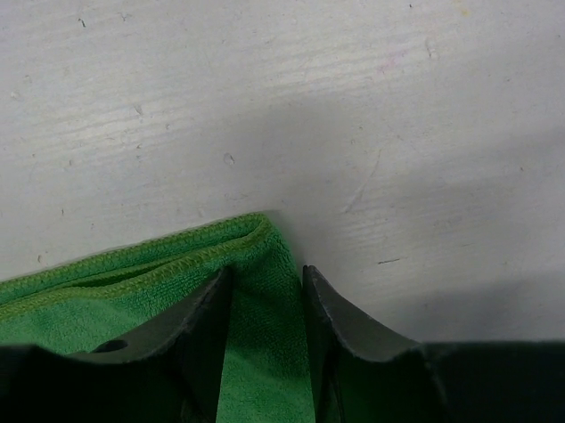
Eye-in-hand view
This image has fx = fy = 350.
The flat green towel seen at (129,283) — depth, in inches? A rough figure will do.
Close to 6 inches.
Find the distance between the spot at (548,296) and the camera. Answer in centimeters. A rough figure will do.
It's roughly 16 centimeters from the lens.
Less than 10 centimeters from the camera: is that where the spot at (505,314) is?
no
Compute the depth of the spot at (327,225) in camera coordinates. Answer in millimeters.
It's about 152 millimeters away.
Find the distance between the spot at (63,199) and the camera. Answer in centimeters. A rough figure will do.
Somewhere near 15 centimeters.
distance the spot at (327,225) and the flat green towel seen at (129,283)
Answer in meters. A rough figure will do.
The distance is about 0.09 meters.
